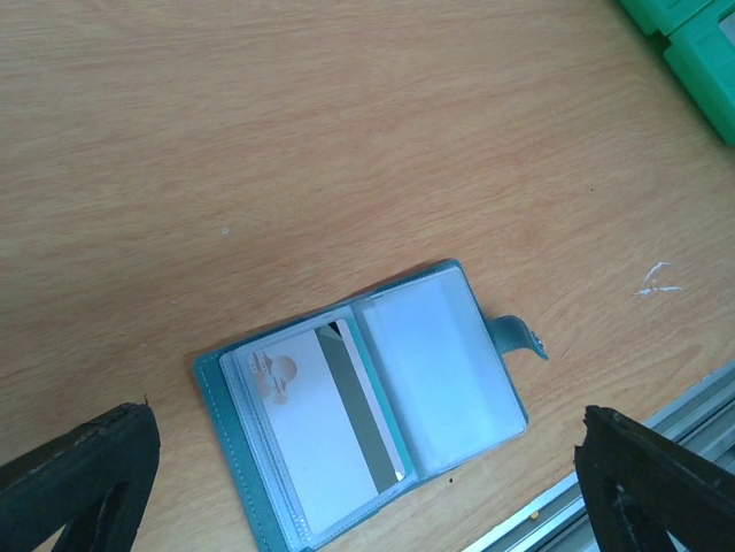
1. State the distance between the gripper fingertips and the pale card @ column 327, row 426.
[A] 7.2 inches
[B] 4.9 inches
B
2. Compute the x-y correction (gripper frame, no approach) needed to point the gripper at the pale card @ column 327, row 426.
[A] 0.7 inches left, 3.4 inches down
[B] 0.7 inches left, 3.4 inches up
A
